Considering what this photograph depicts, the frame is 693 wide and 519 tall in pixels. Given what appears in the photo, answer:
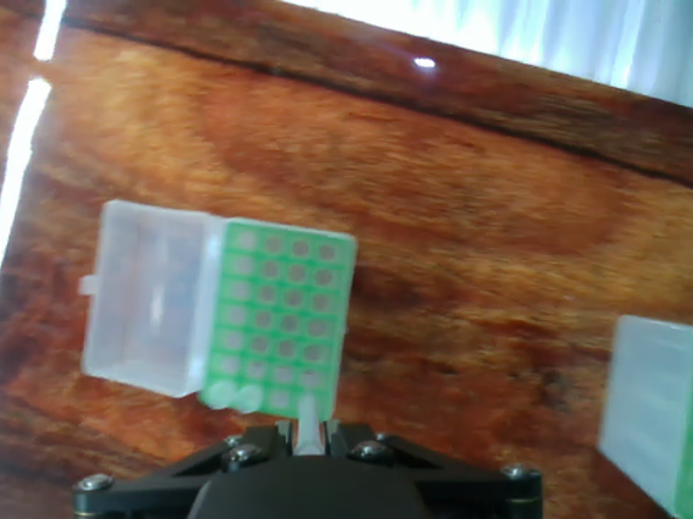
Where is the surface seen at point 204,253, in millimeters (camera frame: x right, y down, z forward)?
(-112, -5, 508)

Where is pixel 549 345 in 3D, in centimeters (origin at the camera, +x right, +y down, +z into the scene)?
(16.9, 7.2, 55.4)

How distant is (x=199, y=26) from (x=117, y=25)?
0.069 m

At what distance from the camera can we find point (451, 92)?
0.549 m

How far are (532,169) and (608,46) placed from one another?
12.0 centimetres

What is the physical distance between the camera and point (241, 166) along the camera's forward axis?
0.544 meters

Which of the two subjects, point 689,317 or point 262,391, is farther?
point 689,317

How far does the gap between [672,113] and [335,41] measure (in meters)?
0.286

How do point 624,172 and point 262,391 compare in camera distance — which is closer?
point 262,391

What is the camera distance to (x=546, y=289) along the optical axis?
1.817 feet

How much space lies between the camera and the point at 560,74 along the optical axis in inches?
21.75

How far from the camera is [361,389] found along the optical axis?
550mm

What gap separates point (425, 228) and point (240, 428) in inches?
9.04

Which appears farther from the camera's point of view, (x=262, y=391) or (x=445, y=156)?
(x=445, y=156)

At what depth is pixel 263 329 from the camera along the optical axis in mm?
411

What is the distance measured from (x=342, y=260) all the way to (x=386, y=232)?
0.471ft

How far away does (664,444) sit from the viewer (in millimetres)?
463

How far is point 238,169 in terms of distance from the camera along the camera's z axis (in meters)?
0.544

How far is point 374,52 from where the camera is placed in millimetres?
547

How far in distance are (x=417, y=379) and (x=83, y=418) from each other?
0.929 ft

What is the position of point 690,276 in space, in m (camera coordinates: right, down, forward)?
(0.285, 0.014, 0.557)
